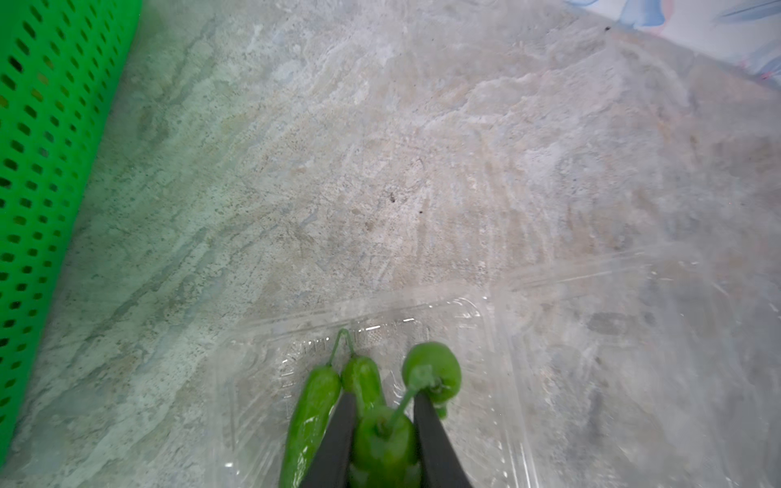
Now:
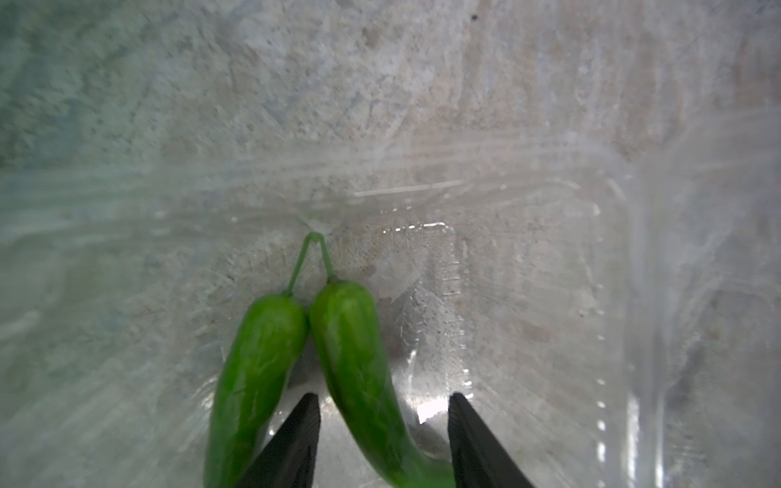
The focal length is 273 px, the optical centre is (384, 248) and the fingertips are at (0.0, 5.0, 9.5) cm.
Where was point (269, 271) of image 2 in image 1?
[315, 353]
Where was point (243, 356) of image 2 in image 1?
[309, 399]
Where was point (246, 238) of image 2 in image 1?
[304, 335]
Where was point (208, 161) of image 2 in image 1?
[286, 293]
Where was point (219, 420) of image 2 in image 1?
[293, 443]
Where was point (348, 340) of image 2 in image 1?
[365, 388]
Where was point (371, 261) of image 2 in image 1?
[373, 343]
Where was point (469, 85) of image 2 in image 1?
[421, 244]
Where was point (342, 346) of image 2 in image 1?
[362, 392]
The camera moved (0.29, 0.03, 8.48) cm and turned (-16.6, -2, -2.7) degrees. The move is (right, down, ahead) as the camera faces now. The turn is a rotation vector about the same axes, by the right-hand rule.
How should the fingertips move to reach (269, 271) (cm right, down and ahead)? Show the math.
Match in image 1: (315, 353)
Lens distortion: small
Without the rotation = (315, 353) rotated by (16.6, 2, 2.7) degrees = (326, 266)
Shift in x = 326 - 269 = 57 px
Pixels from centre = 326 - 384 = -58 px
Depth = (focal length * move right - pixels from centre * move ahead) / shift = (273 * 0.29 - (-58) * 8.48) / 57 = (79.17 - (-491.84)) / 57 = 571.01 / 57 = 10.0 cm
Right of the camera = (x - centre x) * depth / focal length = (269 - 384) * 10.0 / 273 = -4.2 cm
Down from the camera = (y - centre y) * depth / focal length = (271 - 248) * 10.0 / 273 = 0.8 cm
Offset = (right, down, depth) - fingertips = (-4.2, 0.8, 10.0) - (0.0, 5.0, 9.5) = (-4.2, -4.2, 0.5) cm
Between the fingers? no
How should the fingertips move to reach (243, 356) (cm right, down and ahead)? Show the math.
Match in image 1: (309, 399)
Lens distortion: small
Without the rotation = (309, 399) rotated by (16.6, 2, 2.7) degrees = (322, 304)
Shift in x = 322 - 243 = 79 px
Pixels from centre = 322 - 384 = -62 px
Depth = (focal length * move right - pixels from centre * move ahead) / shift = (273 * 0.29 - (-62) * 8.48) / 79 = (79.17 - (-525.76)) / 79 = 604.93 / 79 = 7.7 cm
Right of the camera ~ -3.9 cm
Down from the camera ~ 2.8 cm
Offset = (right, down, depth) - fingertips = (-3.9, 2.8, 7.7) - (0.0, 5.0, 9.5) = (-3.9, -2.2, -1.8) cm
Between the fingers? no
